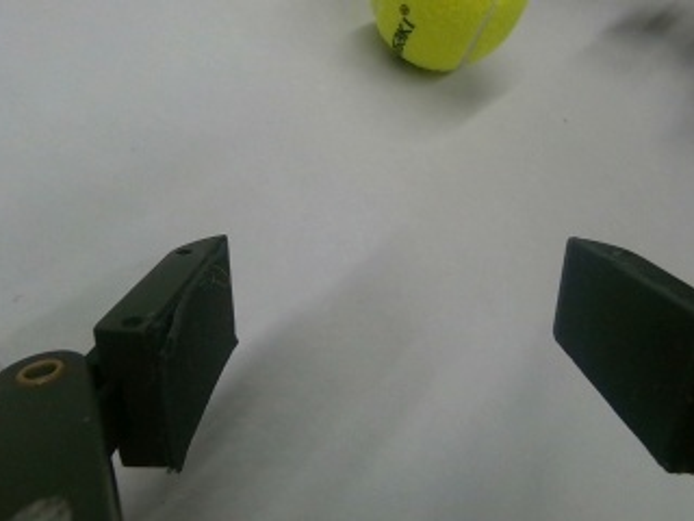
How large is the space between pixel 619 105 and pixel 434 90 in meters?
0.11

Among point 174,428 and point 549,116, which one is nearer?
point 174,428

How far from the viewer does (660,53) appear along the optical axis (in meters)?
0.29

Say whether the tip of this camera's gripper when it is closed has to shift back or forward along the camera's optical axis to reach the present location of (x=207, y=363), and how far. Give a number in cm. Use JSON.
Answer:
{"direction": "back", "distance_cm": 3.0}

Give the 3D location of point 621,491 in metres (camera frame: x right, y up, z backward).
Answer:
(0.079, -0.067, -0.135)

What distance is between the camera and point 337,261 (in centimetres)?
15.0

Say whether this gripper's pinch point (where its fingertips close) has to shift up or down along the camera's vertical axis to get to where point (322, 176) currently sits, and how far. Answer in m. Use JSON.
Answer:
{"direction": "up", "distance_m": 0.036}

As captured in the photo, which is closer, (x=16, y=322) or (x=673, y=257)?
(x=16, y=322)

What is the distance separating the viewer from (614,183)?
210mm

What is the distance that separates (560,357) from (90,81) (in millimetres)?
185

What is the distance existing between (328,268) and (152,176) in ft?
0.21

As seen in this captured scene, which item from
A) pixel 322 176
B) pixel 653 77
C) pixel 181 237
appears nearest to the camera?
pixel 181 237

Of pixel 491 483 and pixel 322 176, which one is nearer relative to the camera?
pixel 491 483

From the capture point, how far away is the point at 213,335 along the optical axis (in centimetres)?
8.6

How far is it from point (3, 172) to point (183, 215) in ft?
0.17

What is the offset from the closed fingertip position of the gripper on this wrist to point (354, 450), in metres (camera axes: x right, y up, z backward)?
(-0.008, -0.043, -0.010)

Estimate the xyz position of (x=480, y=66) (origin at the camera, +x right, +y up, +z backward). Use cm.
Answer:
(6.5, 9.6, -23.0)

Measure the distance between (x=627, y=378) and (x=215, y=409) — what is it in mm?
92

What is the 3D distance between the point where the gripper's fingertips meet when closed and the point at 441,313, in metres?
0.04

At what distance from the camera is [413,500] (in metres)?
0.12

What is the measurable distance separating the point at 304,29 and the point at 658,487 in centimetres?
21.4

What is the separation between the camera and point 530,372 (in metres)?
0.15

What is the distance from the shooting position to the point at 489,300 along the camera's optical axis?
0.519 ft

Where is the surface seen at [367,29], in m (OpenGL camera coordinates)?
(0.010, 0.109, -0.219)

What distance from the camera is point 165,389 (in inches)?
2.61

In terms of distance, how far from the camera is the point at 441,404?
13.5 cm

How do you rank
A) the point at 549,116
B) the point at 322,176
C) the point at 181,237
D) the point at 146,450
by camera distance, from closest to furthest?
the point at 146,450 → the point at 181,237 → the point at 322,176 → the point at 549,116
